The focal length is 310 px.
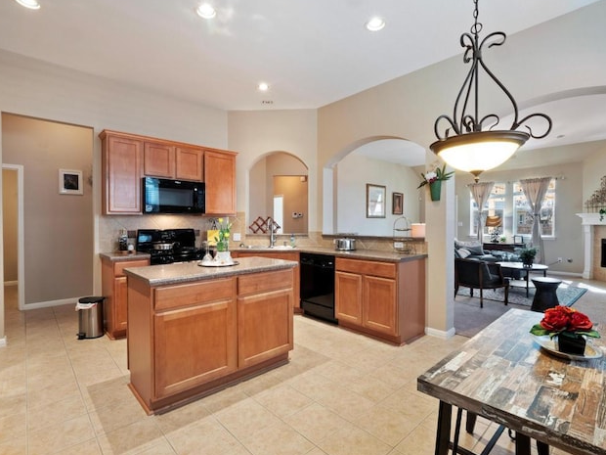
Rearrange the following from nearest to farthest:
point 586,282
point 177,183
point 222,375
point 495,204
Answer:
point 222,375 → point 177,183 → point 586,282 → point 495,204

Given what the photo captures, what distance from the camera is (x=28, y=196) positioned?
4.61 metres

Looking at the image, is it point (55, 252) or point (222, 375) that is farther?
point (55, 252)

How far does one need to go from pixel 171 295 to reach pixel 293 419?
119 cm

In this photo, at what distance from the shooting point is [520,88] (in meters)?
2.99

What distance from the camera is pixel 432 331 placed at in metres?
3.68

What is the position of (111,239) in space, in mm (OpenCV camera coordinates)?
(-2471, 151, 4020)

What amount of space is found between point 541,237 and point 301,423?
892 centimetres

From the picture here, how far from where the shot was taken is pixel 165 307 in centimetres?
214

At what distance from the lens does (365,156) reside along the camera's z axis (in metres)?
7.98

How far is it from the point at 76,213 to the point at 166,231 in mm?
1816

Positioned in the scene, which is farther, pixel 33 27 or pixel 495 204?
pixel 495 204

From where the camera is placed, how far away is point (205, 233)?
16.1ft

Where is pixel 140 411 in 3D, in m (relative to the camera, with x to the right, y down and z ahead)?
(-1.14, 1.29, 2.19)

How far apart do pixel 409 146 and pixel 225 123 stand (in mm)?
4233

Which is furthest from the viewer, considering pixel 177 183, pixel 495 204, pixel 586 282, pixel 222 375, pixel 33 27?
pixel 495 204

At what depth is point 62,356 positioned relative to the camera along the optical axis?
3037 millimetres

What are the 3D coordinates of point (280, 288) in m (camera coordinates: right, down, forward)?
(-0.21, 0.55, 2.85)

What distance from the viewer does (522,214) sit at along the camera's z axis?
28.9 ft

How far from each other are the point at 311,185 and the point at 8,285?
607 cm

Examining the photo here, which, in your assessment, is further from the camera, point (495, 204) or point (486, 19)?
point (495, 204)

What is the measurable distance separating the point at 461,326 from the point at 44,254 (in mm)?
6057

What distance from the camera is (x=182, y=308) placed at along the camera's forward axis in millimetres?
2222
